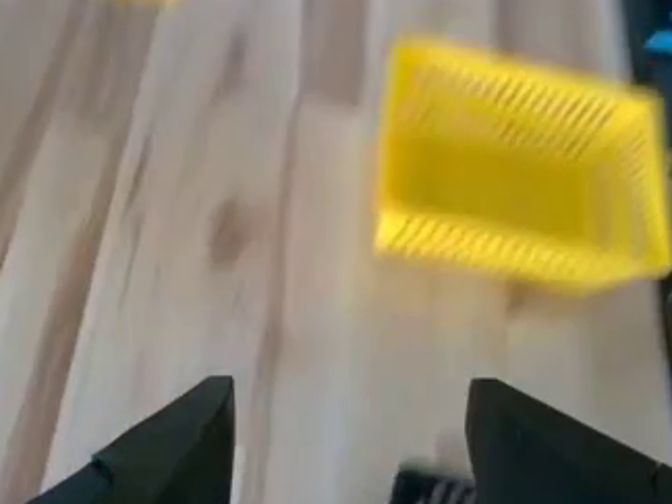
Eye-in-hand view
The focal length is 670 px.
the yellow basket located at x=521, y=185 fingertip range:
33.4 centimetres
